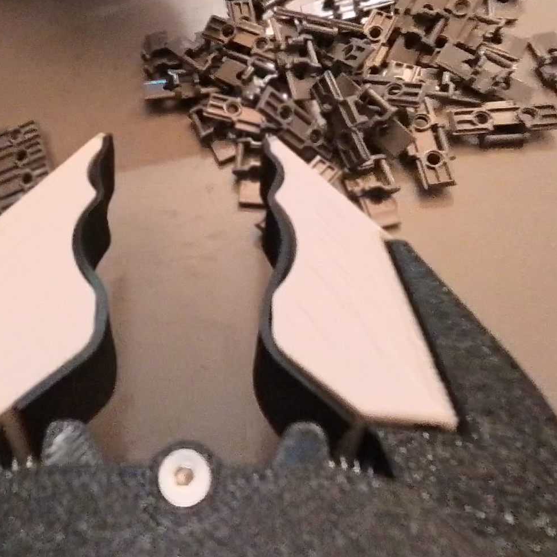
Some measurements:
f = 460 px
The estimated depth of the point at (94, 225) from the camera is 9.6 centimetres.
From the viewpoint of this photo, the point at (100, 238) is 9.6 centimetres away.
Between the point at (98, 84) and the point at (199, 401), the one closer to the camera is the point at (199, 401).
From the lens, the point at (518, 346) is about 16.9 centimetres away.
In camera coordinates, the point at (239, 524) has a depth of 5.5 centimetres.
The camera's distance to the point at (284, 3) comes out to 20.3 centimetres.
